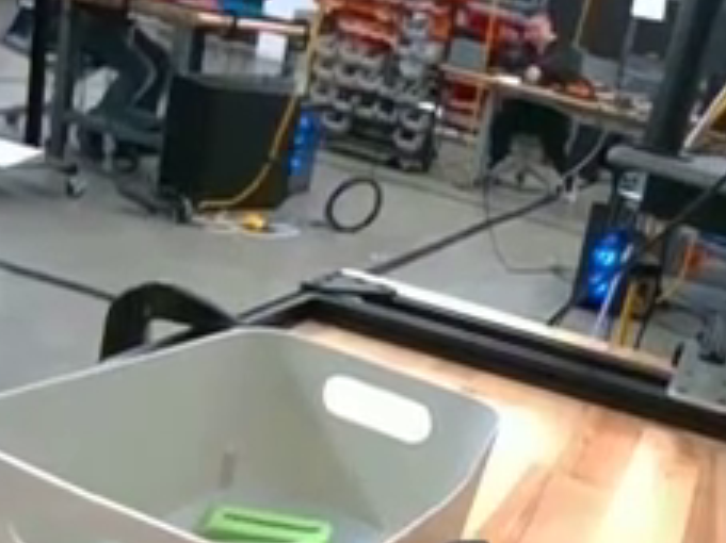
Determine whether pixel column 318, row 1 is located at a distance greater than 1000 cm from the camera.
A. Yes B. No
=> B. No
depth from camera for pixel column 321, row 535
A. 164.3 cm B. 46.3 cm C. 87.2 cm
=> B. 46.3 cm
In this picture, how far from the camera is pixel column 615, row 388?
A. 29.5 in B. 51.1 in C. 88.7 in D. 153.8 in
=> A. 29.5 in
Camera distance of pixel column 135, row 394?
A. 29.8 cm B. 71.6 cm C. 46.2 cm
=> C. 46.2 cm
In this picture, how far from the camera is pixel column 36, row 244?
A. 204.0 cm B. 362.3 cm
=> B. 362.3 cm
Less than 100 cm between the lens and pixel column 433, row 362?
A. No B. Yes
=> B. Yes
